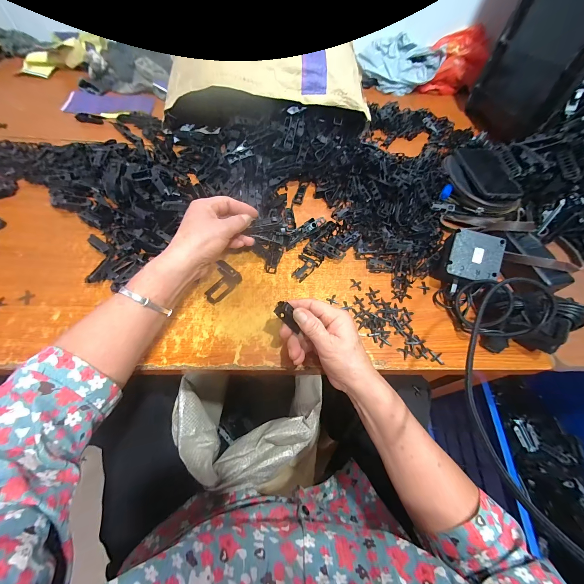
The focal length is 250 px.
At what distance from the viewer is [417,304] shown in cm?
40.0

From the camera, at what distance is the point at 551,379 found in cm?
82.3

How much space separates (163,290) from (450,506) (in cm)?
36.9

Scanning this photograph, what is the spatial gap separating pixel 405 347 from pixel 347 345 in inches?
5.00

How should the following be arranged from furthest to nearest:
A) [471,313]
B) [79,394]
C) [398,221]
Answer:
[398,221], [471,313], [79,394]

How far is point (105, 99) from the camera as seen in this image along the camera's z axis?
0.669 m

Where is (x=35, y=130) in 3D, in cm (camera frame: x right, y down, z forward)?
(-59.7, -37.5, 58.3)

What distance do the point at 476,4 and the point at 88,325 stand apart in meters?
1.294

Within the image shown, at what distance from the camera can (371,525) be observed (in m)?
0.367

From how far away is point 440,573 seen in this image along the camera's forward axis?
0.221m

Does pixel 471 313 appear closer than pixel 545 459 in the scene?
Yes

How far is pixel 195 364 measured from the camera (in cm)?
33.0

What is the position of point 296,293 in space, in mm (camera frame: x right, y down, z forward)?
(8, 2, 395)

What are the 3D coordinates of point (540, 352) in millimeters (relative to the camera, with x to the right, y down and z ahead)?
(356, 86, 359)

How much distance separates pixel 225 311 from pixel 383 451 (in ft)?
0.890

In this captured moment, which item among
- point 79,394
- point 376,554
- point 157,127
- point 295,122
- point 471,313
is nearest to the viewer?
point 79,394

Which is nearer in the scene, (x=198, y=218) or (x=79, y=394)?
(x=79, y=394)

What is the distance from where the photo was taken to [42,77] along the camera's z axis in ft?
2.386

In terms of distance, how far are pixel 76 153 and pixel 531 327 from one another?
2.693 feet

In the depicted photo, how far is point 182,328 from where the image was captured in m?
0.355

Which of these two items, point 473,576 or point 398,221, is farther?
point 398,221

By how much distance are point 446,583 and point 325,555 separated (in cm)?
10.3

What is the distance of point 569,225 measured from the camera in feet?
1.582
